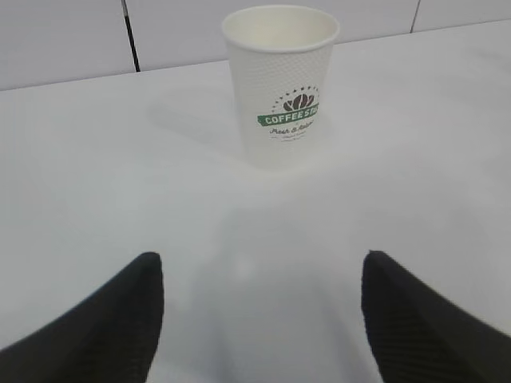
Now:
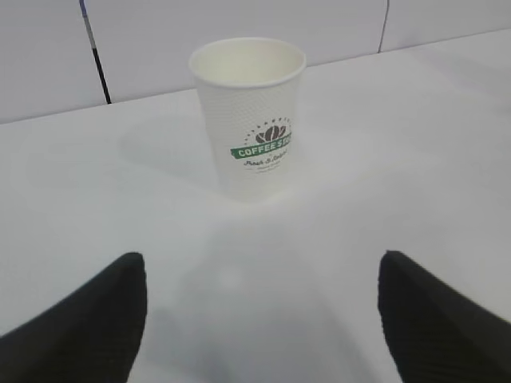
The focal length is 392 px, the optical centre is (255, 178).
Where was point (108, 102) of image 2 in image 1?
[137, 70]
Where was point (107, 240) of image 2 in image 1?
[134, 199]
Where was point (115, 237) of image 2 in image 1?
[142, 196]
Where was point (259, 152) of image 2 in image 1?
[285, 120]
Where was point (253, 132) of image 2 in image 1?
[281, 100]
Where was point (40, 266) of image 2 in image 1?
[71, 218]
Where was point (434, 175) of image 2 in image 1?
[461, 156]
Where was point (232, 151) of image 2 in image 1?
[259, 118]
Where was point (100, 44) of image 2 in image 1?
[131, 12]
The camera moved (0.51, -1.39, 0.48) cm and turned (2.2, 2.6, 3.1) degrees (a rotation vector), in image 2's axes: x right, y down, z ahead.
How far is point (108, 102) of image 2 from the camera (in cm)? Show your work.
Same point in image 1: (137, 70)
Lens distortion: small
Corrected for the turn = (137, 70) rotated by (-2.2, -2.6, -3.1) degrees = (113, 92)
Shift in y = 92 − 102 = -10 px
Pixels from centre = 92 − 178 = -86 px
Depth = (focal length × move down − pixels from centre × move ahead) / shift = (392 × (-1.39) − (-86) × 0.48) / (-10) = (-544.88 − (-41.28)) / (-10) = -503.6 / (-10) = 50.4 cm
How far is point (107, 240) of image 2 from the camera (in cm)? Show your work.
Same point in image 1: (134, 199)
Lens distortion: small
Corrected for the turn = (134, 199) rotated by (-2.2, -2.6, -3.1) degrees = (116, 222)
Shift in y = 222 − 240 = -18 px
Pixels from centre = 222 − 178 = 44 px
Depth = (focal length × move down − pixels from centre × move ahead) / shift = (392 × (-1.39) − 44 × 0.48) / (-18) = (-544.88 − 21.12) / (-18) = -566 / (-18) = 31.4 cm
